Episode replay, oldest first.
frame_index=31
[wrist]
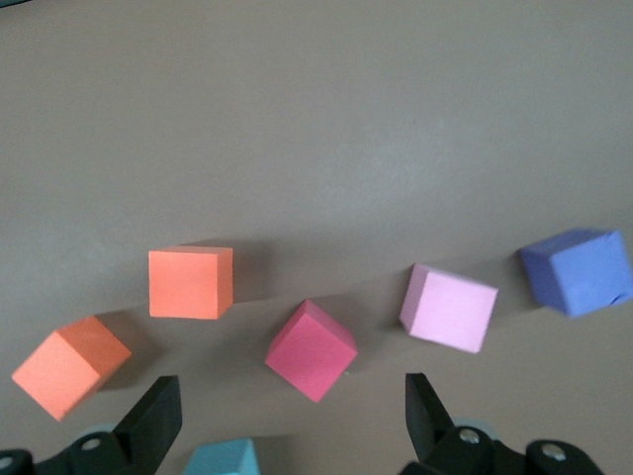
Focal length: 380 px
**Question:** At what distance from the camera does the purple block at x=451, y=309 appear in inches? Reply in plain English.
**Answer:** The estimated depth of the purple block at x=451, y=309 from the camera is 13.2 inches.

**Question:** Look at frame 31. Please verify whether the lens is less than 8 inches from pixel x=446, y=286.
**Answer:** No

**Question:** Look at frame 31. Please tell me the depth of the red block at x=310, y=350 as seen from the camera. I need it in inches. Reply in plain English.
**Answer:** The camera is separated from the red block at x=310, y=350 by 13.4 inches.

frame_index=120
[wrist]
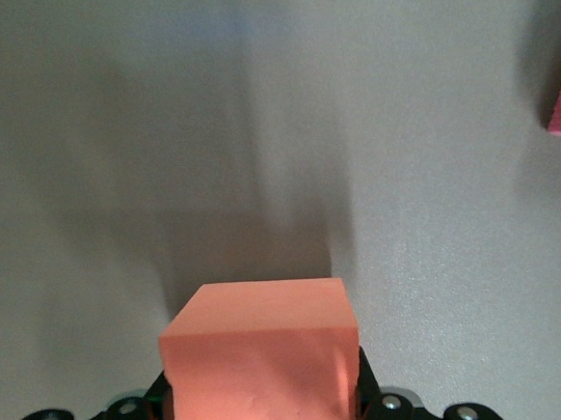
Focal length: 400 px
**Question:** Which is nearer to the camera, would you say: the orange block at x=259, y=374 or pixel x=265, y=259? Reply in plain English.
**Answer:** Between the orange block at x=259, y=374 and pixel x=265, y=259, the one closer to the camera is the orange block at x=259, y=374.

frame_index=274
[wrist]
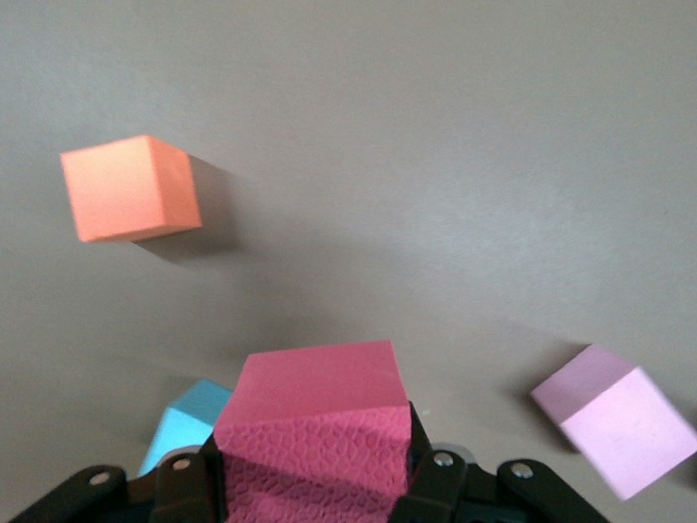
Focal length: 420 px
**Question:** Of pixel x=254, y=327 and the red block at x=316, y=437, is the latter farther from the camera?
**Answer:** No

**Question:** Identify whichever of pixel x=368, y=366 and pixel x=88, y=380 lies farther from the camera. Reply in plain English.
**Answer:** Between pixel x=368, y=366 and pixel x=88, y=380, the greater distance from the camera belongs to pixel x=88, y=380.

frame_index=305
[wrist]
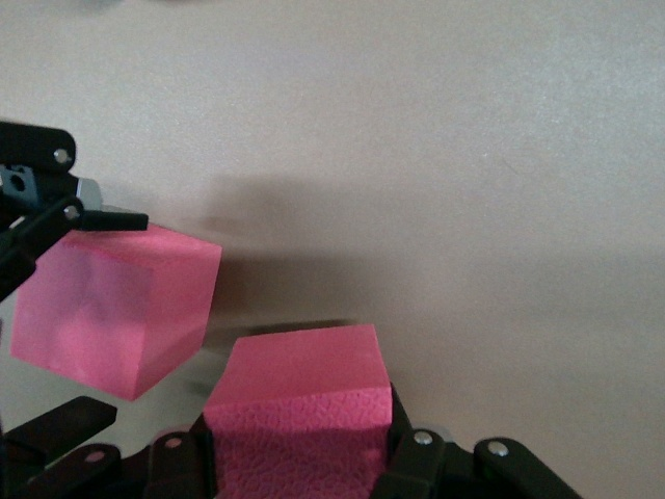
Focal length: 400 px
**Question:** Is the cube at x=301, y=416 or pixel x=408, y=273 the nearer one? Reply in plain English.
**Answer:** Checking the cube at x=301, y=416 against pixel x=408, y=273, the one with less depth is the cube at x=301, y=416.

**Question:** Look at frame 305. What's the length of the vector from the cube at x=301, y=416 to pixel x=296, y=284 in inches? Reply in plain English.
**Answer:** The estimated distance from pixel x=296, y=284 to the cube at x=301, y=416 is 3.6 inches.

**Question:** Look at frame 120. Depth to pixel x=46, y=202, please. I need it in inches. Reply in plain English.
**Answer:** The range from the camera to pixel x=46, y=202 is 7.6 inches.

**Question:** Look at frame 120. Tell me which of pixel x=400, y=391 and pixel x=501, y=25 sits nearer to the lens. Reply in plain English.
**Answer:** Of pixel x=400, y=391 and pixel x=501, y=25, the camera is closer to pixel x=400, y=391.

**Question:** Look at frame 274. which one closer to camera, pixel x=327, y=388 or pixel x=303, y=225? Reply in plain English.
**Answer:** Looking at pixel x=327, y=388 and pixel x=303, y=225, what sits nearer the lens is pixel x=327, y=388.

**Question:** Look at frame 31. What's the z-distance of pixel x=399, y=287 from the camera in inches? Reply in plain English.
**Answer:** The estimated depth of pixel x=399, y=287 from the camera is 15.5 inches.

